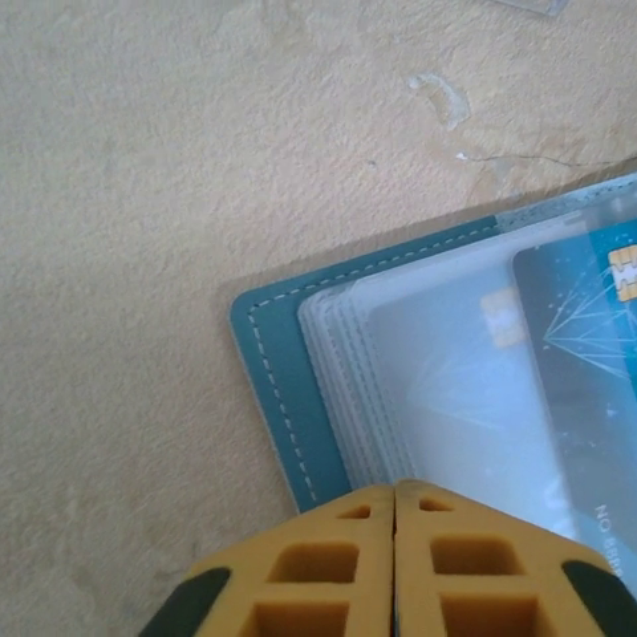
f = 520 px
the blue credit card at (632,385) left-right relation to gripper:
right
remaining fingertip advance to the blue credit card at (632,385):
2.1 centimeters
